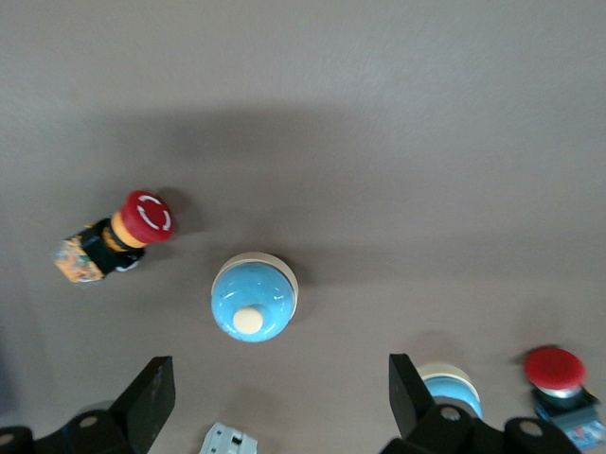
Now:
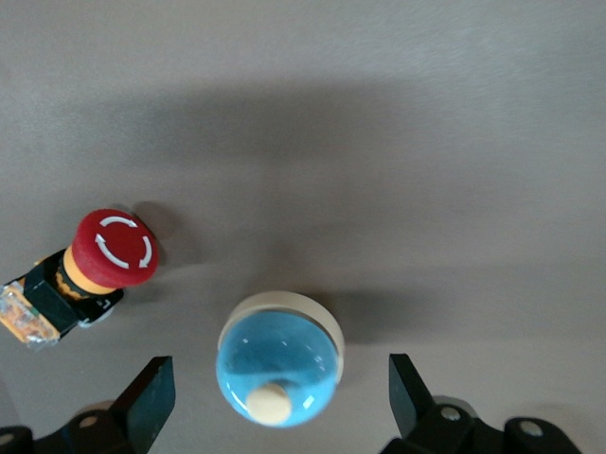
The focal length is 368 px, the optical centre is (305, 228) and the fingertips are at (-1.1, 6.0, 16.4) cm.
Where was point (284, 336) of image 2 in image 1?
[259, 279]
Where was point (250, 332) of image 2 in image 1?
[236, 276]
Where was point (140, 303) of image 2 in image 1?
[156, 259]
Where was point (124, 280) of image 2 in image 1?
[155, 237]
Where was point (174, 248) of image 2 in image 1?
[184, 220]
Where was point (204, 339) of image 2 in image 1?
[200, 287]
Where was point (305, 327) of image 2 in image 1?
[273, 274]
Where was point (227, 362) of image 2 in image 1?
[220, 294]
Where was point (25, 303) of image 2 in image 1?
[80, 253]
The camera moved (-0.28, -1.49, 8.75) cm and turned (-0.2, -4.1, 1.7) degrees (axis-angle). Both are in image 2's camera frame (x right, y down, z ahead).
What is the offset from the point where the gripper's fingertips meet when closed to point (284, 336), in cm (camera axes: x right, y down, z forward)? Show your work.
In image 1: (259, 279)
Lens distortion: small
Corrected for the turn = (259, 279) rotated by (0.2, 4.1, -1.7) degrees = (287, 278)
Parallax in y = 278 − 336 = -58 px
Pixels from centre = 278 − 228 = 50 px
Depth = (focal length × move down − pixels from centre × move ahead) ÷ parallax = (368 × (-1.49) − 50 × 8.75) ÷ (-58) = (-548.32 − 437.5) ÷ (-58) = -985.82 ÷ (-58) = 17.0 cm
Right of the camera = (x − centre x) × depth ÷ focal length = (284 − 305) × 17.0 ÷ 368 = -1.0 cm
Down from the camera = (y − centre y) × depth ÷ focal length = (336 − 228) × 17.0 ÷ 368 = 5.0 cm
From the fingertips = (right, down, depth) − fingertips = (-1.0, 5.0, 17.0) − (-1.1, 6.0, 16.4) = (0.1, -1.0, 0.6) cm
Would closing now pinch that exact spot? maybe
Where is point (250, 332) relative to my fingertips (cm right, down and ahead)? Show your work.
In image 1: (236, 276)
Lens distortion: small
Corrected for the turn = (236, 276) rotated by (0.2, 4.1, -1.7) degrees = (264, 276)
Parallax in y = 276 − 332 = -56 px
Pixels from centre = 276 − 228 = 48 px
Depth = (focal length × move down − pixels from centre × move ahead) ÷ parallax = (368 × (-1.49) − 48 × 8.75) ÷ (-56) = (-548.32 − 420) ÷ (-56) = -968.32 ÷ (-56) = 17.3 cm
Right of the camera = (x − centre x) × depth ÷ focal length = (250 − 305) × 17.3 ÷ 368 = -2.6 cm
Down from the camera = (y − centre y) × depth ÷ focal length = (332 − 228) × 17.3 ÷ 368 = 4.9 cm
From the fingertips = (right, down, depth) − fingertips = (-2.6, 4.9, 17.3) − (-1.1, 6.0, 16.4) = (-1.5, -1.1, 0.9) cm
Would closing now pinch that exact spot? maybe
